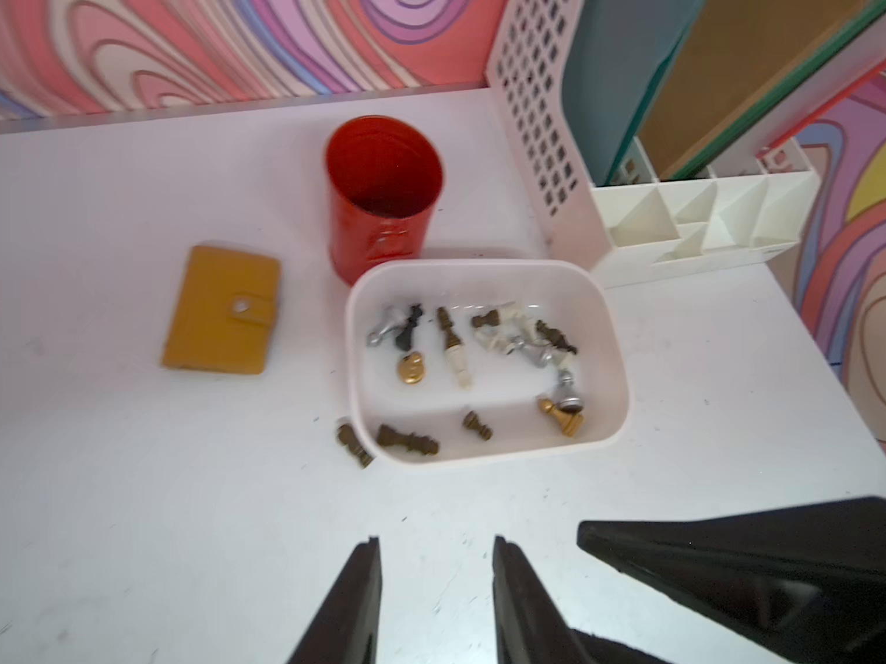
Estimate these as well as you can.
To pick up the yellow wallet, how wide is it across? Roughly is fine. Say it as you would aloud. eight centimetres
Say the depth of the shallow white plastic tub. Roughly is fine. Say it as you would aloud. forty centimetres
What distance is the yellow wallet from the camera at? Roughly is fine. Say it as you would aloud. thirty-three centimetres
